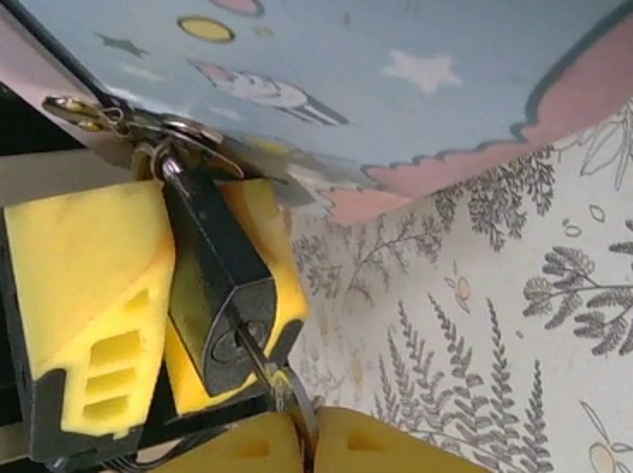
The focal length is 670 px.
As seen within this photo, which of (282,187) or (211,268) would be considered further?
(282,187)

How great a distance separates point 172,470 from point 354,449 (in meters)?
0.021

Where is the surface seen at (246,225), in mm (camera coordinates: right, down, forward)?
(-13, -2, 126)

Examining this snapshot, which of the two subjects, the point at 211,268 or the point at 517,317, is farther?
the point at 517,317

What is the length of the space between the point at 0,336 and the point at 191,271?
88 mm

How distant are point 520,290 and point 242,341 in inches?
4.03

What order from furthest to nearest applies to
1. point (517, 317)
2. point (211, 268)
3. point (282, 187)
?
point (517, 317), point (282, 187), point (211, 268)

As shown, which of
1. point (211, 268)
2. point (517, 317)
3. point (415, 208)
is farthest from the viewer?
point (415, 208)

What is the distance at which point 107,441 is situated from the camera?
15.3cm

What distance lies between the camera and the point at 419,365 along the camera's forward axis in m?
0.262

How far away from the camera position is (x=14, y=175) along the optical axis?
19.7 cm

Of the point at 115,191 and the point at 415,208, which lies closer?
the point at 115,191

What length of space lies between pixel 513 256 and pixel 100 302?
0.121 metres

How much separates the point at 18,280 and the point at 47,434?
0.118 ft

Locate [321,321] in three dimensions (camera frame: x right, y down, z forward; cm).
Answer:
(0.3, 4.9, 39.5)

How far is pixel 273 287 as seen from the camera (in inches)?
4.37

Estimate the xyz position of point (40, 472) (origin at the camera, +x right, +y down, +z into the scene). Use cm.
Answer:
(-7.3, 6.2, 17.7)

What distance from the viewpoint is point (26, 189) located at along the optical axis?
19.9cm

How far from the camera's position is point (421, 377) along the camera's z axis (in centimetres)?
26.1

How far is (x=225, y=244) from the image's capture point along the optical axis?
111mm

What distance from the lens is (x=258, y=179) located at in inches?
5.23

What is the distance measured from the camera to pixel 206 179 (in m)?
0.120

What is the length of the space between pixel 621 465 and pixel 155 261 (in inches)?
4.49
